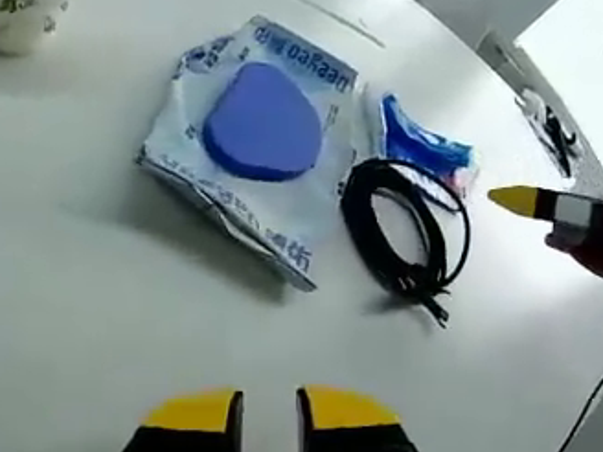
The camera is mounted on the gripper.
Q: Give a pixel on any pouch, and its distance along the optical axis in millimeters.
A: [256, 136], 220 mm
